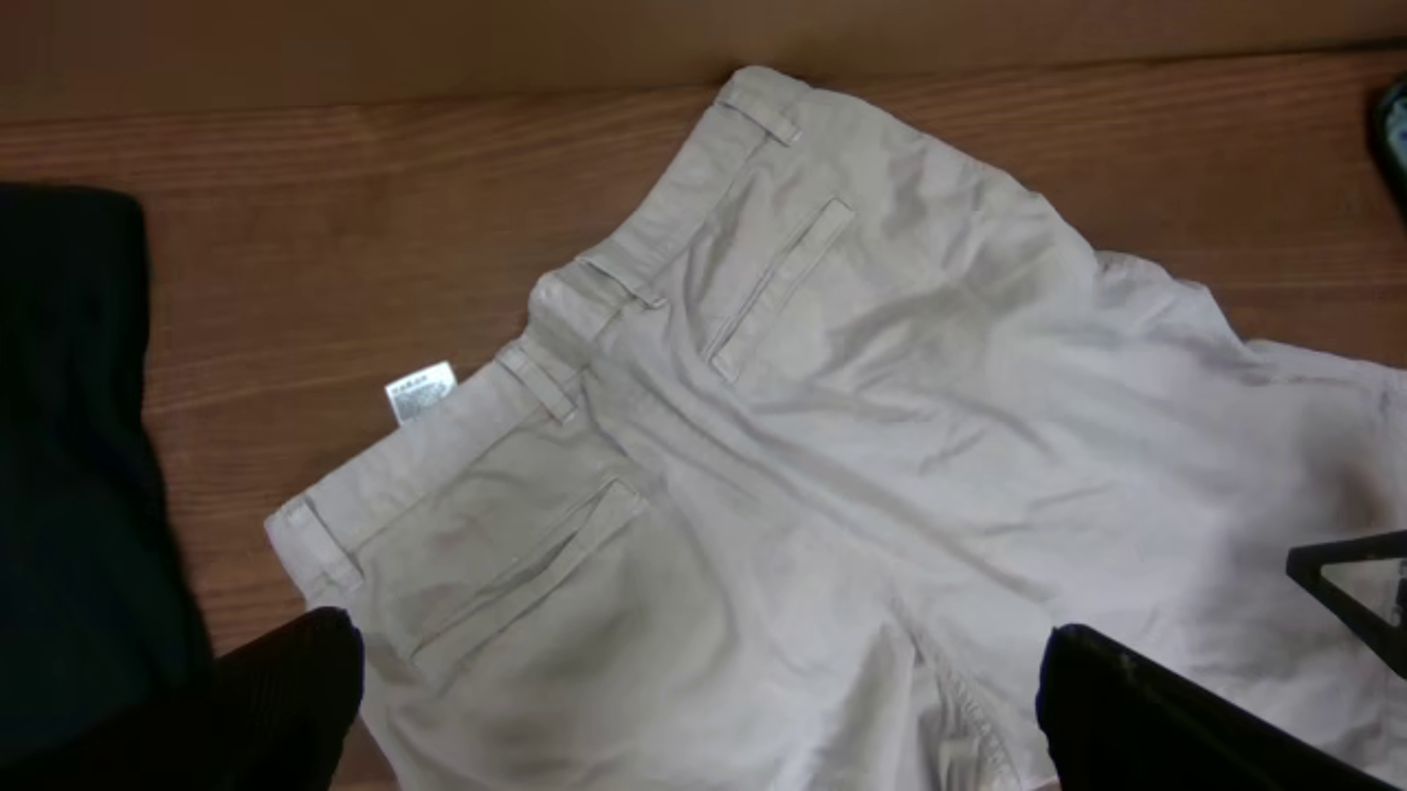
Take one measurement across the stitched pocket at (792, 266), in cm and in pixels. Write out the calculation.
True size ≈ 13.2 cm
Edges: (718, 370), (840, 200)
Size in the image = √((840 − 718)² + (370 − 200)²) = 209 px
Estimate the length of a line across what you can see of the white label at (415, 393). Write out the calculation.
True size ≈ 3.7 cm
Edges: (392, 405), (453, 375)
Size in the image = √((453 − 392)² + (405 − 375)²) = 68 px
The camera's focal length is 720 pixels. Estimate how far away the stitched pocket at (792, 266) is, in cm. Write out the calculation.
Distance = focal length × true size ÷ size in the image = 720 × 13.2 ÷ 209 = 45.5 cm
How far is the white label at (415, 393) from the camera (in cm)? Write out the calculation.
Distance = focal length × true size ÷ size in the image = 720 × 3.7 ÷ 68 = 39.2 cm
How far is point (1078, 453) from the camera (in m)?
0.430
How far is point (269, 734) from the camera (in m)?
0.076
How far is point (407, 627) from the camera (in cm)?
38.0
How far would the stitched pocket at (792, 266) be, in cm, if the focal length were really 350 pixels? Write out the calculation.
Distance = focal length × true size ÷ size in the image = 350 × 13.2 ÷ 209 = 22.1 cm
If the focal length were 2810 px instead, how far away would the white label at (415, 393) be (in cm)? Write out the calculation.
Distance = focal length × true size ÷ size in the image = 2810 × 3.7 ÷ 68 = 152.9 cm
